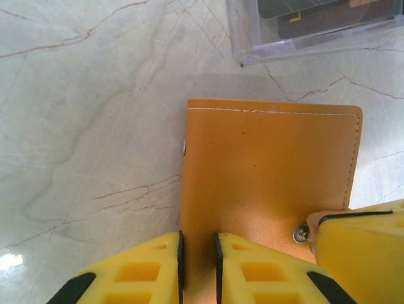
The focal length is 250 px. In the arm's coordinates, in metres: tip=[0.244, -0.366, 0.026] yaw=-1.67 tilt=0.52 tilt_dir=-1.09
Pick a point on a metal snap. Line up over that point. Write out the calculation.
Metal snap: at (301, 235)
Where the gripper would land: (200, 246)
Gap right in the picture: about 0.039 m
Gap up in the picture: about 0.001 m
Picture right, in the arm's axes = (cos(yaw), sin(yaw)) = (cos(-1.67), sin(-1.67)) = (-0.099, -0.995)
Picture up, in the arm's axes = (-sin(yaw), cos(yaw)) = (0.995, -0.099)
Move = gap right * picture right + gap up * picture up = 0.039 * (-0.099, -0.995) + 0.001 * (0.995, -0.099) = (-0.003, -0.039) m
Target = tip + move = (0.244, -0.366) + (-0.003, -0.039) = (0.241, -0.405) m
Length of the move = sqrt((-0.003)^2 + (-0.039)^2) = 0.039 m
Already lined up (within 0.02 m)? 0.039 >= 0.02, so no
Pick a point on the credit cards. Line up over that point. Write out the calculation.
Credit cards: at (315, 15)
Where the gripper would land: (200, 246)
Gap right in the picture: about 0.040 m
Gap up in the picture: about 0.082 m
Picture right, in the arm's axes = (cos(yaw), sin(yaw)) = (cos(-1.67), sin(-1.67)) = (-0.099, -0.995)
Picture up, in the arm's axes = (-sin(yaw), cos(yaw)) = (0.995, -0.099)
Move = gap right * picture right + gap up * picture up = 0.040 * (-0.099, -0.995) + 0.082 * (0.995, -0.099) = (0.078, -0.048) m
Target = tip + move = (0.244, -0.366) + (0.078, -0.048) = (0.322, -0.414) m
Length of the move = sqrt(0.078^2 + (-0.048)^2) = 0.092 m
Already lined up (within 0.02 m)? 0.092 >= 0.02, so no
